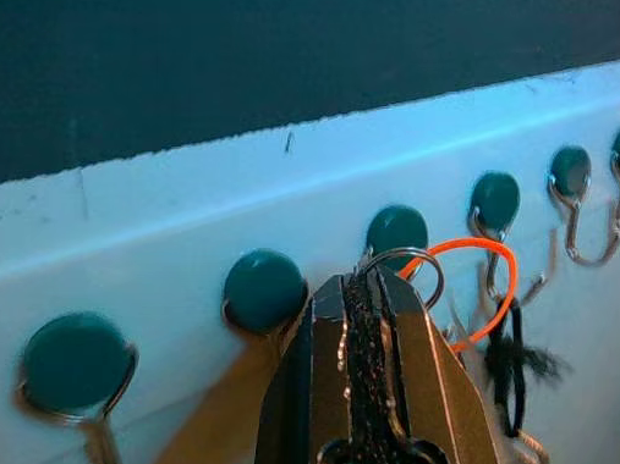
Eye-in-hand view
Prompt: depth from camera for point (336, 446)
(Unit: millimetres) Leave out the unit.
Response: 65

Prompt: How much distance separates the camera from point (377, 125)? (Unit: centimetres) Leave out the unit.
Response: 12.5

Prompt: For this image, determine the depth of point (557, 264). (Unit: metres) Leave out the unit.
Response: 0.180

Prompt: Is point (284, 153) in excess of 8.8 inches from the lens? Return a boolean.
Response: False

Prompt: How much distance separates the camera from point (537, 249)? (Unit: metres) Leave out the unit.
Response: 0.172

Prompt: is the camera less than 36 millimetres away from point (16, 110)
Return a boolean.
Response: False

